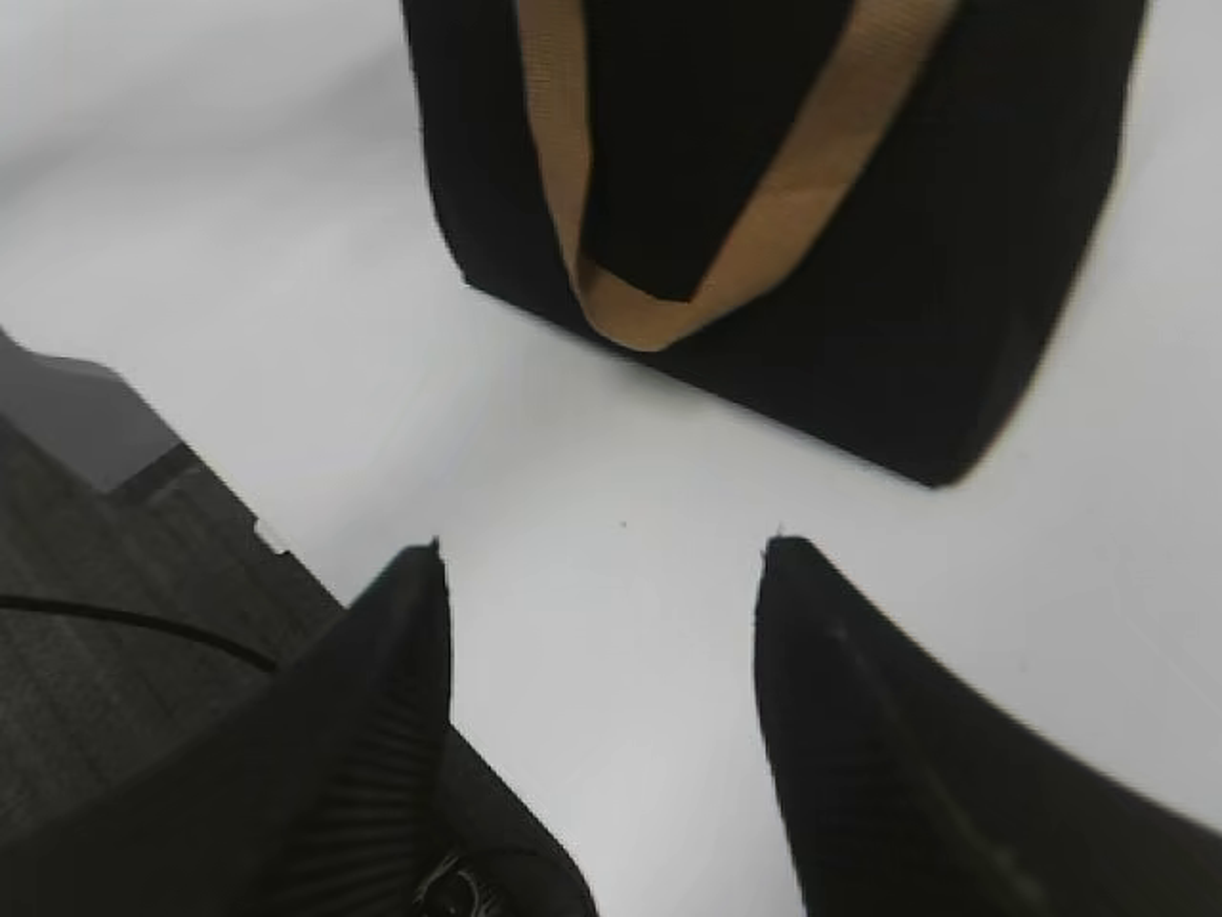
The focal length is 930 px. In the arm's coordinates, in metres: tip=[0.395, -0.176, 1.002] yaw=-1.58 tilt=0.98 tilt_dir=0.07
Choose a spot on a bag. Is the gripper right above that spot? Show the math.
Bag: at (821, 209)
Where the gripper would land: (669, 851)
Gap right in the image ≈ 0.061 m
Gap up in the image ≈ 0.176 m
Image right, in the arm's axes = (cos(yaw), sin(yaw)) = (cos(-1.58), sin(-1.58)) = (-0.009, -1.000)
Image up, in the arm's axes = (-sin(yaw), cos(yaw)) = (1.000, -0.009)
Move = gap right × image right + gap up × image up = 0.061 × (-0.009, -1.000) + 0.176 × (1.000, -0.009) = (0.175, -0.063) m
Target = tip + move = (0.395, -0.176) + (0.175, -0.063) = (0.570, -0.239) m
Distance to move = √(0.175² + (-0.063)²) = 0.186 m
Lined up (within 0.02 m)? 0.186 ≥ 0.02, so no
